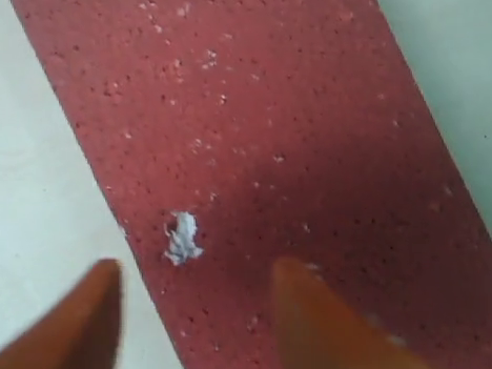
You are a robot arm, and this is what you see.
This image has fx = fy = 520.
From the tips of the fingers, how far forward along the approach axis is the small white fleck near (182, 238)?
1.9 inches along the approach axis.

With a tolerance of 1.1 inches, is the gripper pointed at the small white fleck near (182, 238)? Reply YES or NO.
YES

